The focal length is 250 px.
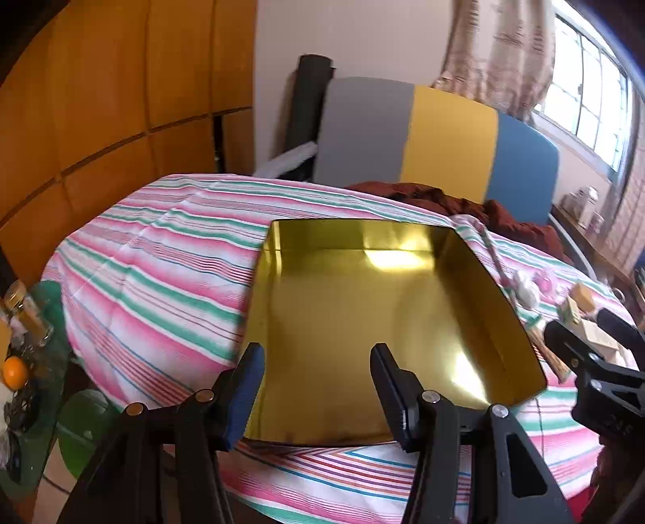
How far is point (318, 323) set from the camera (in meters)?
0.264

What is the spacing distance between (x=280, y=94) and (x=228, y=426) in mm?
1520

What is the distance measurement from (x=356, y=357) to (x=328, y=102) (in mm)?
1071

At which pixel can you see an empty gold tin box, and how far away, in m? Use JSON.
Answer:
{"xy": [363, 306], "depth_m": 0.283}

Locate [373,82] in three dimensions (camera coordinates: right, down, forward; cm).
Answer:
(24.0, -84.6, 78.1)

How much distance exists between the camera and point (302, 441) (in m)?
0.173

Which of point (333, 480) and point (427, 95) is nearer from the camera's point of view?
point (333, 480)

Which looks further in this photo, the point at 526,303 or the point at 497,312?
the point at 526,303

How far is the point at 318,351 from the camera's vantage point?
0.784 ft

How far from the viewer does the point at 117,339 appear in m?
0.222

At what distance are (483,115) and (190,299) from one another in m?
1.176

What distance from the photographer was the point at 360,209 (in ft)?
1.527

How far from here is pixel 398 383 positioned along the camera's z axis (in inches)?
3.20

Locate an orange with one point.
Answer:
(15, 372)

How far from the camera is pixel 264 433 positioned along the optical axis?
17.7 centimetres

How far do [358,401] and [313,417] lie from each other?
0.138ft

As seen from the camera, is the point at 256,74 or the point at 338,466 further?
the point at 256,74

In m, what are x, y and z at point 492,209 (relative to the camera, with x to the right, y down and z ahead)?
(0.627, -0.260, 0.700)

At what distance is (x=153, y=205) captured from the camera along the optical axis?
48.9 cm
